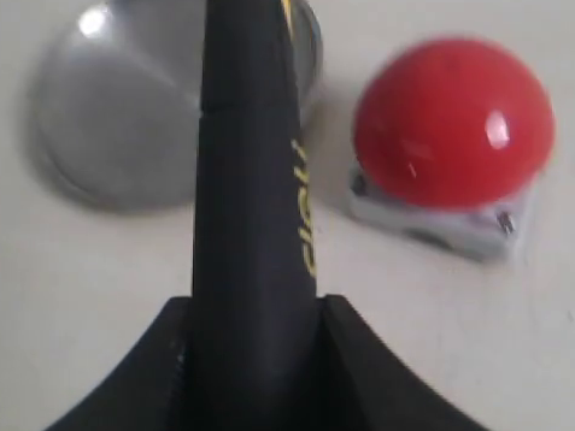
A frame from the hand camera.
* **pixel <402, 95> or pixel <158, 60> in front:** Pixel <402, 95>.
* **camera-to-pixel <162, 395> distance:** 81 millimeters.
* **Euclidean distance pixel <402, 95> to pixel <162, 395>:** 222 millimeters.
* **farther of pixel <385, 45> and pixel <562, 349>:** Pixel <385, 45>.
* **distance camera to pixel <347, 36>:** 397 millimeters.
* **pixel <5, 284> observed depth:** 362 millimeters.
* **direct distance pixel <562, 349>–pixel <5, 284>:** 307 millimeters.
